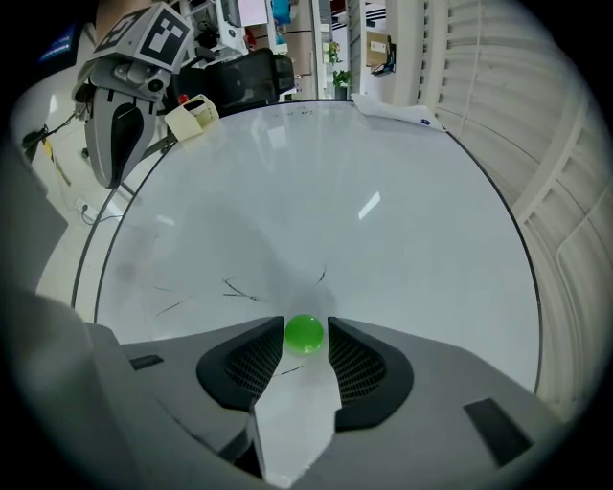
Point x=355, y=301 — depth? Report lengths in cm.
11.9 centimeters from the camera.
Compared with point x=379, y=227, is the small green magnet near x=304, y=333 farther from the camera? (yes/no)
No
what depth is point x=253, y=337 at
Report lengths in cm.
I'd estimate 7.3 centimeters.
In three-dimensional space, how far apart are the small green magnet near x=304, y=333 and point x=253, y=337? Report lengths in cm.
It comes to 4.8 centimeters.
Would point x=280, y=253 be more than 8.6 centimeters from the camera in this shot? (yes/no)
Yes
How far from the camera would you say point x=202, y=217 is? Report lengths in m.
I'd estimate 0.170 meters.
